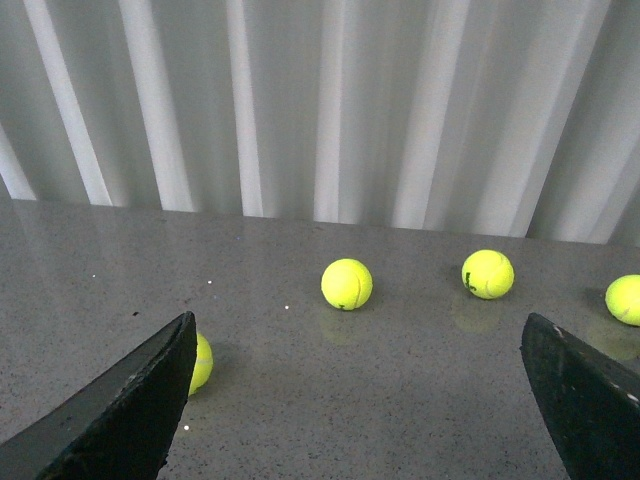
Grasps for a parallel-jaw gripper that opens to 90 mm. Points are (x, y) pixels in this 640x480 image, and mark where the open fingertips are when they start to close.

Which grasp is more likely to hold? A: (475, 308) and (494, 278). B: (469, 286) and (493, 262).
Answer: B

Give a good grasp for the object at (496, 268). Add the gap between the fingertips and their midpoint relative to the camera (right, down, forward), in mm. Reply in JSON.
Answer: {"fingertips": [[459, 264], [516, 285]], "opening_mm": 83, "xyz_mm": [245, 42, 581]}

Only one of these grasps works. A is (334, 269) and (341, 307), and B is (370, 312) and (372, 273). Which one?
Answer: A

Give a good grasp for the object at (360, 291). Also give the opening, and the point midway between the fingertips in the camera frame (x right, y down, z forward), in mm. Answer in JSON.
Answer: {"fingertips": [[314, 282], [379, 286]], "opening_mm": 89, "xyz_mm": [37, 52, 543]}

